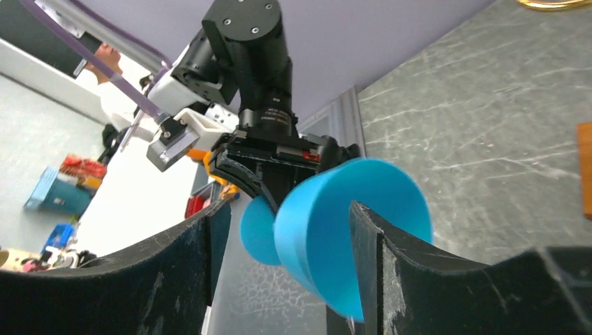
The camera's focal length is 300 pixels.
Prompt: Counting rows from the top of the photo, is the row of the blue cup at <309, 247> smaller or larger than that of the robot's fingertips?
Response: larger

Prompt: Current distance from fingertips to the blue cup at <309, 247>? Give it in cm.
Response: 2.4

